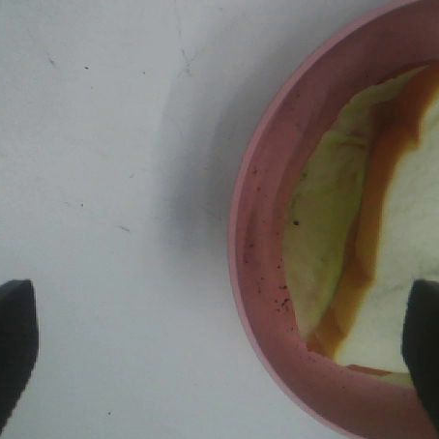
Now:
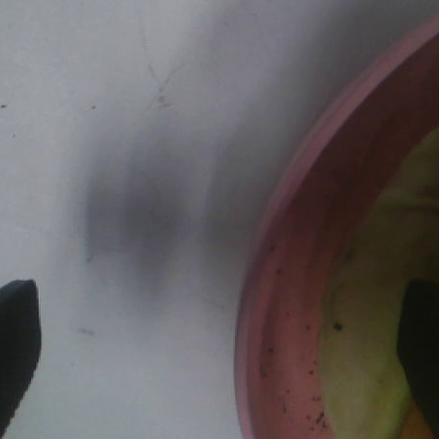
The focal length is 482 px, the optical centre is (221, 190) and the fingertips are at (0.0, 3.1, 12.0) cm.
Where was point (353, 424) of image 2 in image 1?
[305, 291]
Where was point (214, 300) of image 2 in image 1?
[215, 212]
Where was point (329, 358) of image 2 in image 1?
[290, 244]
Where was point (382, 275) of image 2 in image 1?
[324, 187]
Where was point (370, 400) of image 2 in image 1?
[316, 274]
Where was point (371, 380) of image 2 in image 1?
[317, 259]
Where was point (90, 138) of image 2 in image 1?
[139, 93]
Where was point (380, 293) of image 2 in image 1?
[323, 199]
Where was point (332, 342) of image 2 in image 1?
[292, 233]
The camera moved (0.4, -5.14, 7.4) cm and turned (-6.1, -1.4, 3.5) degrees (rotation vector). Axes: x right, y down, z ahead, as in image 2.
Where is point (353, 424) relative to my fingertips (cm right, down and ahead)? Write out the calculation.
In image 1: (305, 291)
Lens distortion: small
With the camera's turn undone = (305, 291) rotated by (6.1, 1.4, -3.5) degrees = (320, 233)
Shift in y = 233 − 424 = -191 px
Pixels from centre = 233 − 190 = 43 px
Depth = (focal length × move down − pixels from centre × move ahead) ÷ shift = (482 × (-5.14) − 43 × 7.4) ÷ (-191) = (-2477.48 − 318.2) ÷ (-191) = -2795.68 ÷ (-191) = 14.6 cm
Right of the camera = (x − centre x) × depth ÷ focal length = (353 − 221) × 14.6 ÷ 482 = 4.0 cm
Down from the camera = (y − centre y) × depth ÷ focal length = (424 − 190) × 14.6 ÷ 482 = 7.1 cm
Offset = (right, down, depth) − fingertips = (4.0, 7.1, 14.6) − (0.0, 3.1, 12.0) = (4.0, 4.0, 2.6) cm
Between the fingers? no
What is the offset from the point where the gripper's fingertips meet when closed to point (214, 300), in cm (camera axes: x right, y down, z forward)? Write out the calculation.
In image 1: (215, 212)
Lens distortion: small
With the camera's turn undone = (215, 212) rotated by (6.1, 1.4, -3.5) degrees = (227, 161)
Shift in y = 161 − 300 = -139 px
Pixels from centre = 161 − 190 = -29 px
Depth = (focal length × move down − pixels from centre × move ahead) ÷ shift = (482 × (-5.14) − (-29) × 7.4) ÷ (-139) = (-2477.48 − (-214.6)) ÷ (-139) = -2262.88 ÷ (-139) = 16.3 cm
Right of the camera = (x − centre x) × depth ÷ focal length = (214 − 221) × 16.3 ÷ 482 = -0.2 cm
Down from the camera = (y − centre y) × depth ÷ focal length = (300 − 190) × 16.3 ÷ 482 = 3.7 cm
Offset = (right, down, depth) − fingertips = (-0.2, 3.7, 16.3) − (0.0, 3.1, 12.0) = (-0.2, 0.6, 4.3) cm
Between the fingers? no
